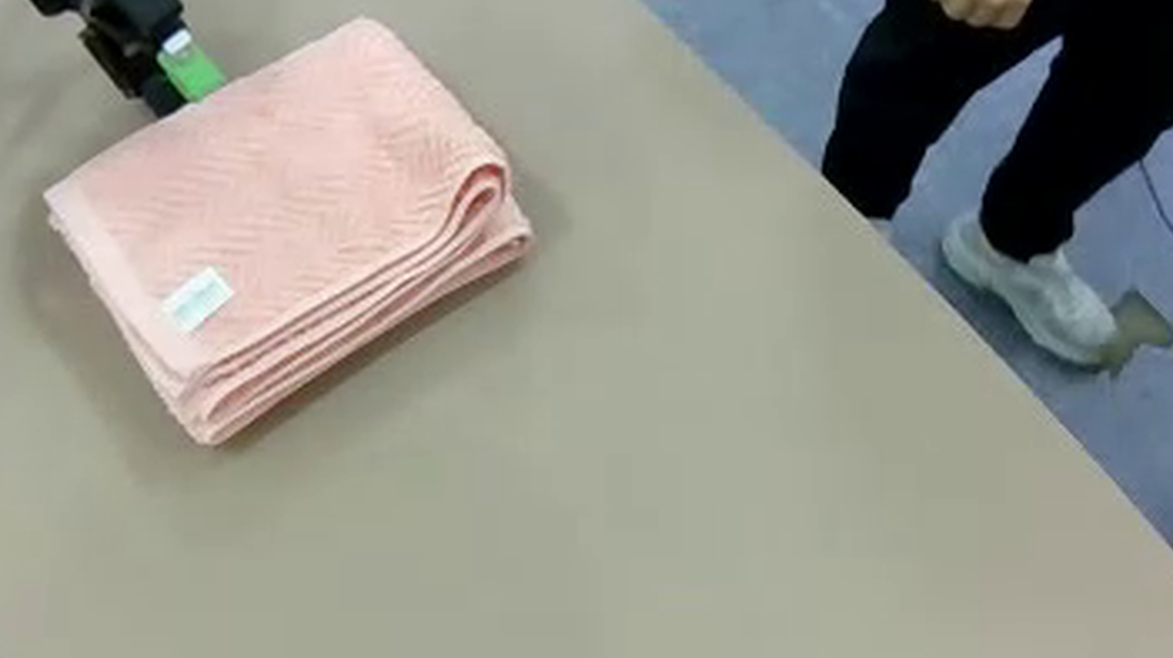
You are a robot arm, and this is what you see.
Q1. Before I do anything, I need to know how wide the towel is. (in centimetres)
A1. 23.8 cm

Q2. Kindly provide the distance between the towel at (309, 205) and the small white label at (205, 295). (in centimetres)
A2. 8.2 cm

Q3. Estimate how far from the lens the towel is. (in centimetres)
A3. 69.5 cm

